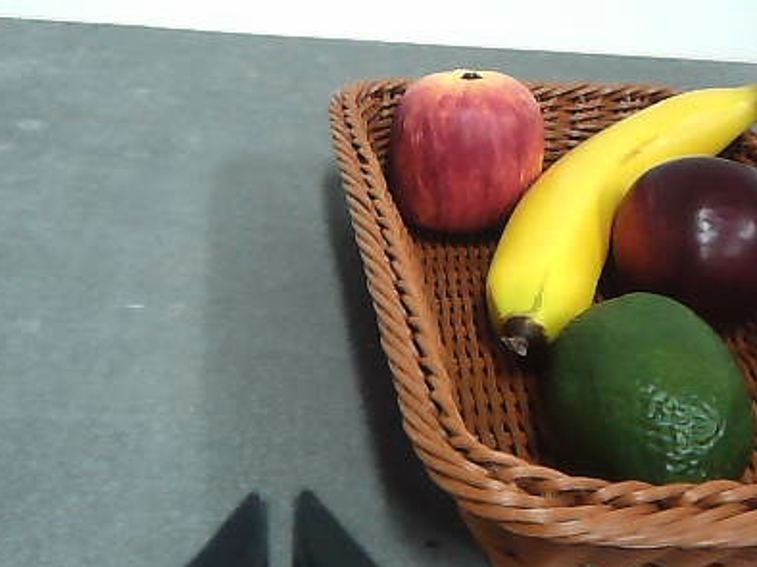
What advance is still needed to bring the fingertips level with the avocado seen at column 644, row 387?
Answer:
about 11.9 cm
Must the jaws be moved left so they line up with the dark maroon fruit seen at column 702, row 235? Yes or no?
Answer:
no
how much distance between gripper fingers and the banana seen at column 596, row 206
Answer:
about 27.3 cm
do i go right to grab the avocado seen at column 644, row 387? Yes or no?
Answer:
yes
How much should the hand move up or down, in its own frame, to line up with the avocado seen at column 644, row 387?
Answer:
down 3.7 cm
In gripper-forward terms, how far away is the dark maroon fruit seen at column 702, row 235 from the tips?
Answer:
about 20.7 cm
